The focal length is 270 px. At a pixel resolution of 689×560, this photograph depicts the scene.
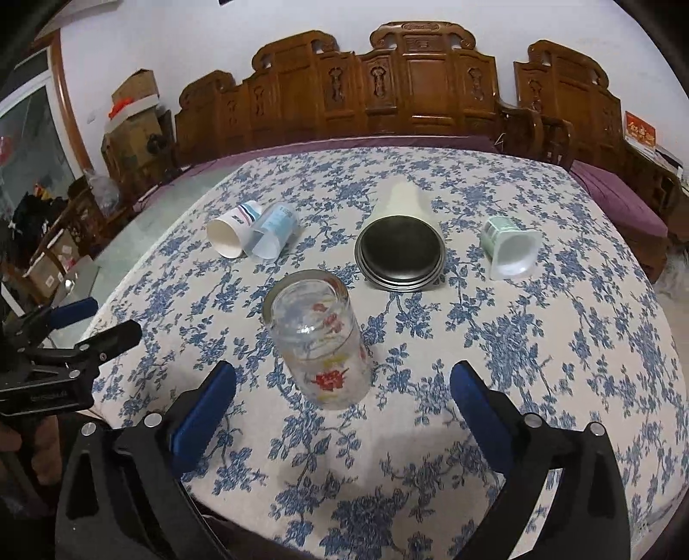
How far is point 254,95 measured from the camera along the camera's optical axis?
1.21 m

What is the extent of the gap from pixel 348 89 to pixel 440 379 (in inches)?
55.38

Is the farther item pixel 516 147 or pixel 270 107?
pixel 270 107

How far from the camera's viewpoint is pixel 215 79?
3.821 feet

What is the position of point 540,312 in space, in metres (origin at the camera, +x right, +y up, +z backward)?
(0.215, -0.024, -0.229)

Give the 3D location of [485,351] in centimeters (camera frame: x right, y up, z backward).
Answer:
(13.2, -5.6, -21.6)

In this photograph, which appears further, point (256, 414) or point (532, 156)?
point (532, 156)

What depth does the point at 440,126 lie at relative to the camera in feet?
3.43

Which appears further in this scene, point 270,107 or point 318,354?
point 270,107

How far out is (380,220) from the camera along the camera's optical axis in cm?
23.3

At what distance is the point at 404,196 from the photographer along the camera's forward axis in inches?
10.76

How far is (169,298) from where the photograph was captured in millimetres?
343

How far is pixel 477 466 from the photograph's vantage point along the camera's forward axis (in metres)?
0.15

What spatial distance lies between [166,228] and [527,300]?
73.3 cm

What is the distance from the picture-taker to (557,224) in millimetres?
326

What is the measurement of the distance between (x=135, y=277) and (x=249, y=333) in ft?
1.14

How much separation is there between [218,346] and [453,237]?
328 millimetres

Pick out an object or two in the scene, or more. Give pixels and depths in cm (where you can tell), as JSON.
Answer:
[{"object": "small green-labelled cup", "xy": [510, 248], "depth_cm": 24.8}, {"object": "white paper cup", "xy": [233, 233], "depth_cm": 35.7}, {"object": "clear plastic cup", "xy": [274, 235]}, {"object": "cream steel-lined tumbler", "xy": [401, 239], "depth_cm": 27.0}]
